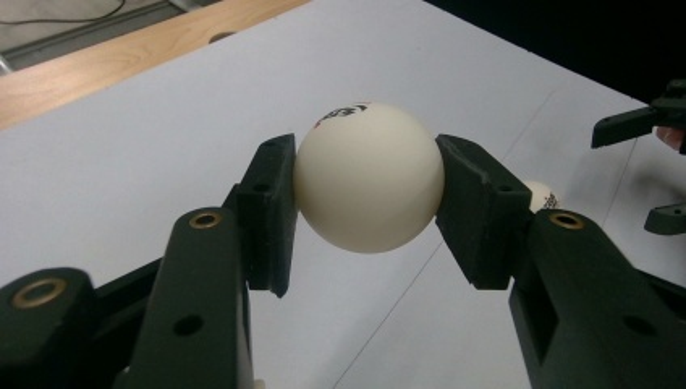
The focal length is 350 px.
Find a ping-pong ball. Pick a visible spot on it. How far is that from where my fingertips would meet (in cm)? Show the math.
Where the fingertips would meet: pixel (358, 179), depth ≈ 10.8 cm
Ping-pong ball: pixel (368, 174), depth ≈ 9.4 cm
Ahead = object depth - fingertip depth = 9.4 - 10.8 = -1.4 cm
Right of the fingertips ≈ 0.2 cm
Down from the fingertips ≈ -0.1 cm
Distance = √(ahead² + right² + down²) = √((-1.4)² + 0.2² + (-0.1)²) = 1.4 cm
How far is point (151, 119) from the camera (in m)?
0.287
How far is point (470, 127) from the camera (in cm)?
33.6
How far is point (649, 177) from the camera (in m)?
0.325
